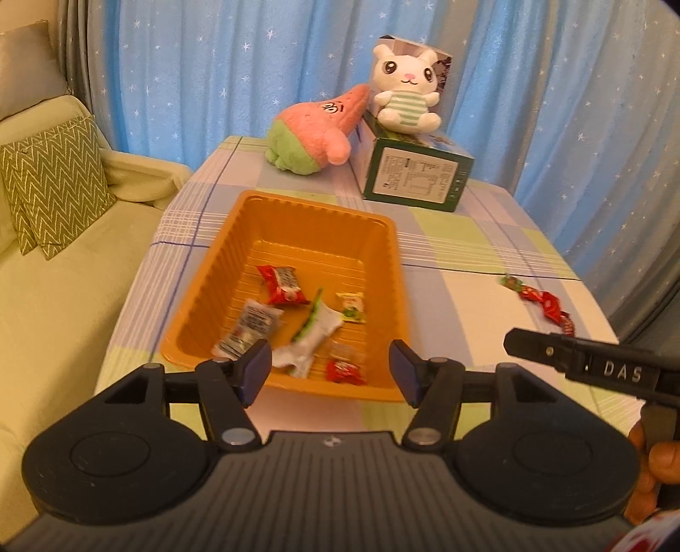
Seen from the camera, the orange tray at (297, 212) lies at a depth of 43.1 centimeters.
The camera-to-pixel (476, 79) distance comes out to 72.6 centimeters.
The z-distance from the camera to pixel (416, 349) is 36.4 centimeters.
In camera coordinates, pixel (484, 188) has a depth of 79.0 centimeters.
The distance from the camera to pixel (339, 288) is 41.5 centimeters.
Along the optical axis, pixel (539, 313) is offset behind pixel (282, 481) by 40.3 centimeters.
